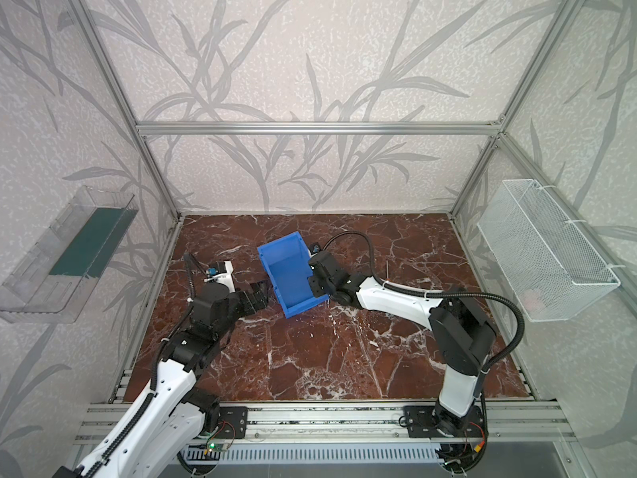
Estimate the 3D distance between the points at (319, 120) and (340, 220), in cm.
41.1
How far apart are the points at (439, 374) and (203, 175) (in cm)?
103.9
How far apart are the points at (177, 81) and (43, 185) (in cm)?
45.8
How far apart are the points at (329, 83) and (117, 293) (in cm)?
91.1
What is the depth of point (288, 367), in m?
0.849
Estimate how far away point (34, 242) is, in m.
0.623
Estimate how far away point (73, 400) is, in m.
0.732
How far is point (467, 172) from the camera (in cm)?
112.7
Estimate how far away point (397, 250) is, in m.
1.122
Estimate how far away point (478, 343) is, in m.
0.492
